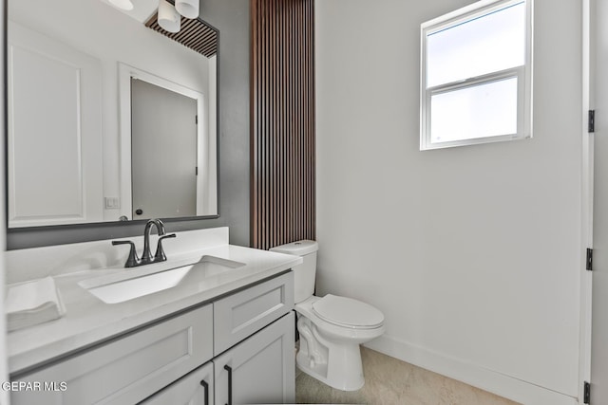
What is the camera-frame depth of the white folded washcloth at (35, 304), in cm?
76.4
